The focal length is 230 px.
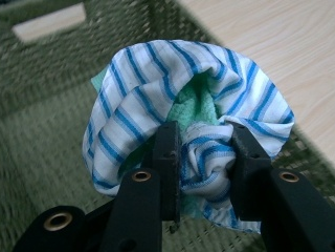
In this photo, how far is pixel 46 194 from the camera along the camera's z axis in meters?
0.277

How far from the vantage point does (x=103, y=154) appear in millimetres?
103

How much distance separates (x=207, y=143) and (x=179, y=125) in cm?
2.6

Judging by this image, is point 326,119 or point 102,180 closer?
point 102,180

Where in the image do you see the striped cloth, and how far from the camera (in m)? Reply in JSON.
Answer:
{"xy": [152, 85], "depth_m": 0.101}

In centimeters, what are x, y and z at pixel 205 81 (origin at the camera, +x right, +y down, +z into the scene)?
(1.8, -2.1, 10.8)

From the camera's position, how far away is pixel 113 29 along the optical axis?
1.076 ft

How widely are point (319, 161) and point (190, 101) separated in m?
0.141

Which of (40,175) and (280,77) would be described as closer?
(40,175)

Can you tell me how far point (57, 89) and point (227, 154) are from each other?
0.312 m

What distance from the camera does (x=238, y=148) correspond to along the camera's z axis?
0.274ft

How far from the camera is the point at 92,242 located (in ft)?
0.207

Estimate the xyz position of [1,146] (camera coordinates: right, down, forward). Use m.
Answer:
(-0.199, 0.025, 0.284)

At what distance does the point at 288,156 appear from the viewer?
0.704ft

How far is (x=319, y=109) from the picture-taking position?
340 mm

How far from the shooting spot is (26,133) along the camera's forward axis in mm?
306

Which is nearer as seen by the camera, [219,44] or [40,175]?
[219,44]

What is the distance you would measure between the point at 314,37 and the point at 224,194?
1.457 feet
